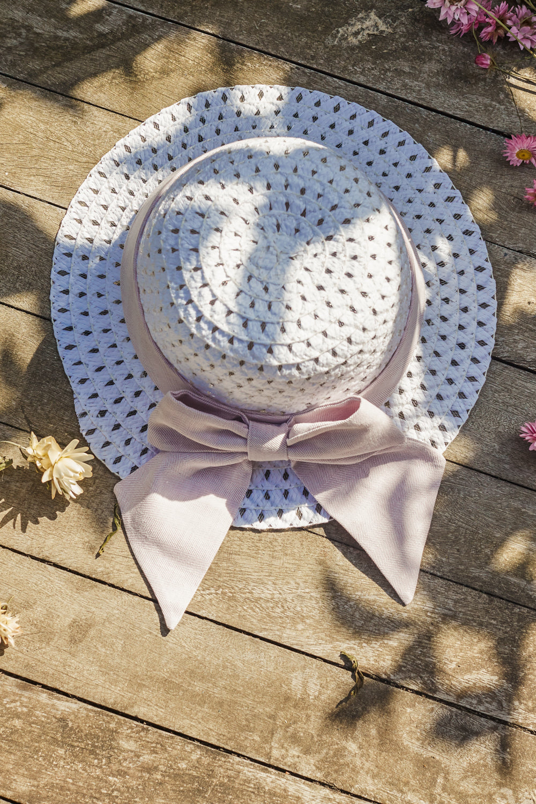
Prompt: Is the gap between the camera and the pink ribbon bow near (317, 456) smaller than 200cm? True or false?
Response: true

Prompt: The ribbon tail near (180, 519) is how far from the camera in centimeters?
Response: 67.6cm

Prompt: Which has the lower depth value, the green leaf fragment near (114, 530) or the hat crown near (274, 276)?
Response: the hat crown

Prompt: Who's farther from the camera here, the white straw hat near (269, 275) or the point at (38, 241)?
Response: the point at (38, 241)

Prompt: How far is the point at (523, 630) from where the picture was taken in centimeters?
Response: 71.2cm

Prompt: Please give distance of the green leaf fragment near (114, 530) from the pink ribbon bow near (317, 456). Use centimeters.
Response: 18.2cm

